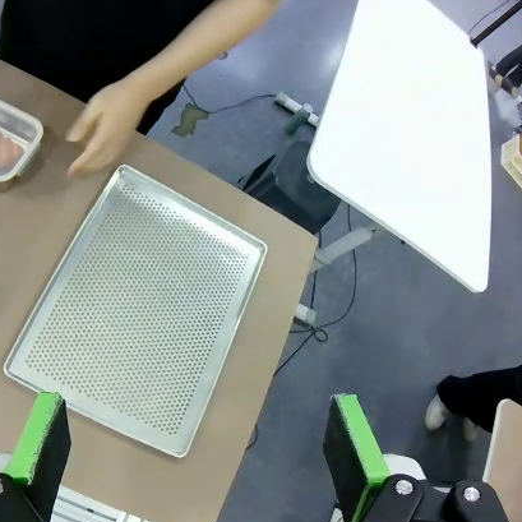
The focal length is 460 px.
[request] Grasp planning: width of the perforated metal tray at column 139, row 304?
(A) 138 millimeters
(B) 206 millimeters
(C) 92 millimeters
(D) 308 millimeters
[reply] D
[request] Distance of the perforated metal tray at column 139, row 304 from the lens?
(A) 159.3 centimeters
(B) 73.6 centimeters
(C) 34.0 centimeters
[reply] B
